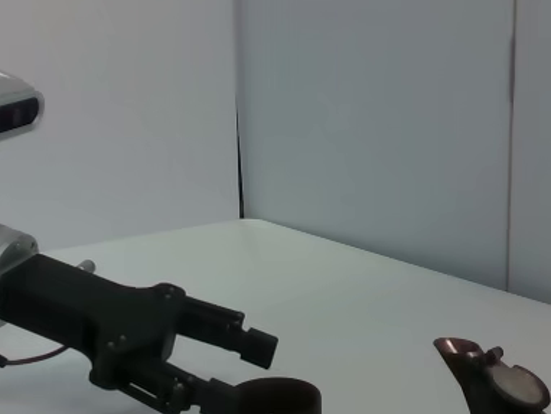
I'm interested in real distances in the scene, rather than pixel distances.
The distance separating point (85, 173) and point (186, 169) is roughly 0.121 m.
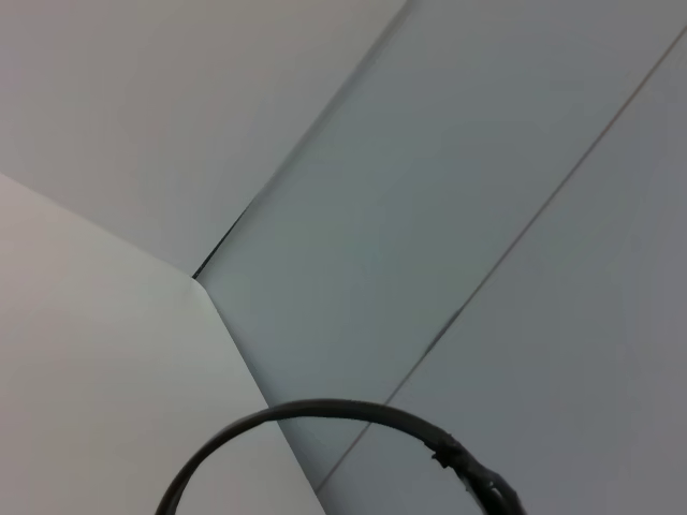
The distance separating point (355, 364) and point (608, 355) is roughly 0.237 m.
